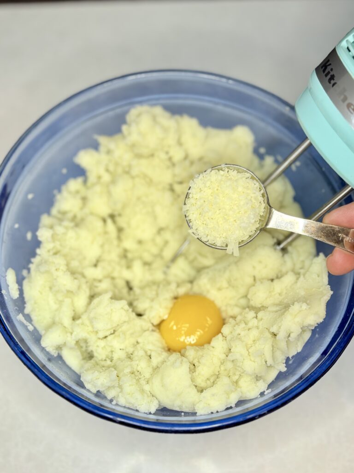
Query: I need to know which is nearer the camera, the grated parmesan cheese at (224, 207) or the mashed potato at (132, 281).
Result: grated parmesan cheese
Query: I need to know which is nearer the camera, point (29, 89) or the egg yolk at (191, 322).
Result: egg yolk at (191, 322)
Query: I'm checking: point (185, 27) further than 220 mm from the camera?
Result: Yes
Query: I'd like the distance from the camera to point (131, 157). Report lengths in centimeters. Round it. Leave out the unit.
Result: 43
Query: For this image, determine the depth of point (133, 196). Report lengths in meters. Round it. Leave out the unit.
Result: 0.43
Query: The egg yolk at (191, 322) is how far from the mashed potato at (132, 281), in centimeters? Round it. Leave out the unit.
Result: 5
